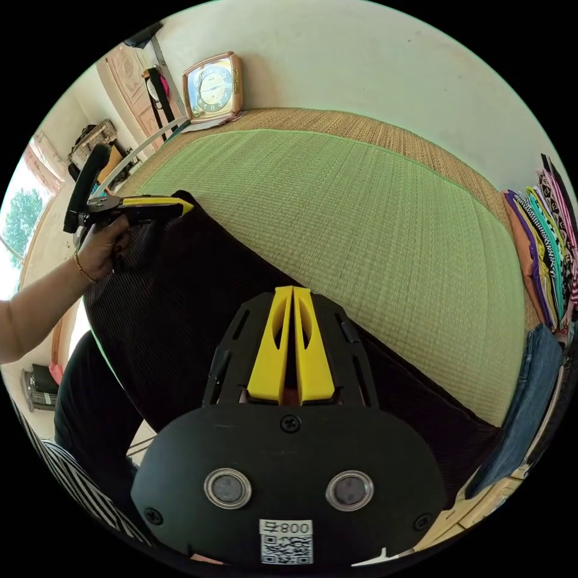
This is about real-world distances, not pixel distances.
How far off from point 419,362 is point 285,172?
0.40 metres

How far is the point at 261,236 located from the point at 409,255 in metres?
0.23

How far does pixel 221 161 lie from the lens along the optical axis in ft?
1.09

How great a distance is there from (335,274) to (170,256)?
25.6 centimetres

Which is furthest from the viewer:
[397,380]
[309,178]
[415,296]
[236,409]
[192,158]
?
[192,158]

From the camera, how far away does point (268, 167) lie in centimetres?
30.0

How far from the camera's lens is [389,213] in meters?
0.24

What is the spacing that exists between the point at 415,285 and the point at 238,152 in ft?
1.64

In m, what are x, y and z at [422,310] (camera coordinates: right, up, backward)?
(0.182, -0.022, -0.189)

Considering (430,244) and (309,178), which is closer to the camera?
(430,244)

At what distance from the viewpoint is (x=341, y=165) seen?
0.29 m

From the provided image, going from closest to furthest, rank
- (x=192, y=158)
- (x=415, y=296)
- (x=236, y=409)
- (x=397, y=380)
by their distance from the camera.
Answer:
(x=236, y=409) → (x=397, y=380) → (x=415, y=296) → (x=192, y=158)

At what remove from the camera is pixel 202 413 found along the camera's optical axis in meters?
0.04

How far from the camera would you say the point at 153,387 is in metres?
0.17

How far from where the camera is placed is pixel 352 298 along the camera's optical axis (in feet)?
0.67

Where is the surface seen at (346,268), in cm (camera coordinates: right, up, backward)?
(7.5, 3.5, -21.8)

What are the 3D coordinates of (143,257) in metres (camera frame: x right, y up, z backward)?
(-0.267, 0.067, -0.231)

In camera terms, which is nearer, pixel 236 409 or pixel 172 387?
pixel 236 409

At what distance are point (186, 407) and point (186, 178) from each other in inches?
19.88

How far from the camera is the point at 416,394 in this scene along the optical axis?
148 mm

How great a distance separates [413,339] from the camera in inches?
7.07

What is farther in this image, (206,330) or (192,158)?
(192,158)

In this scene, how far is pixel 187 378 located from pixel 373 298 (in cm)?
26.1
